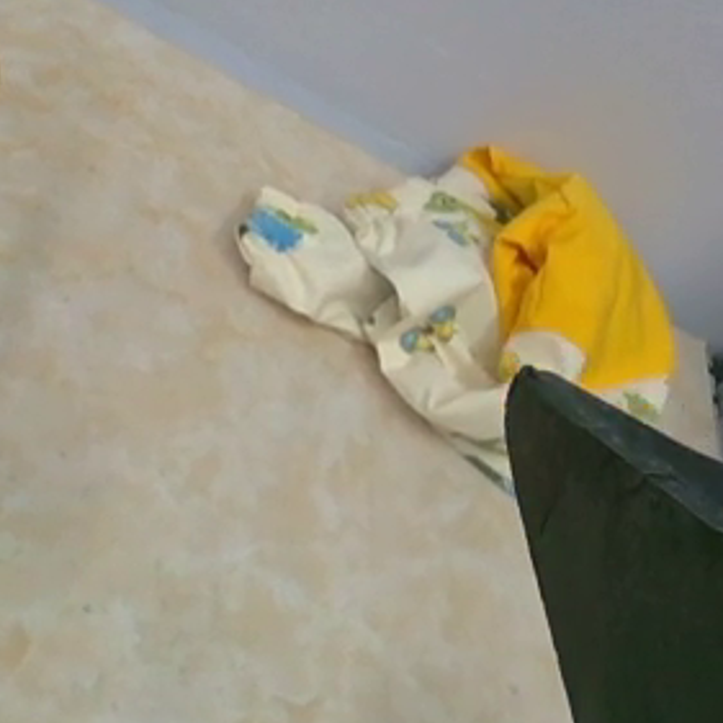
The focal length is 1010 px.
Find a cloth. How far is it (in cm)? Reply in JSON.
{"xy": [485, 271], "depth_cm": 60.6}
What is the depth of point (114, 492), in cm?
49.0
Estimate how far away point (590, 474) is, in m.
0.115
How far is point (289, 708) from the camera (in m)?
0.466
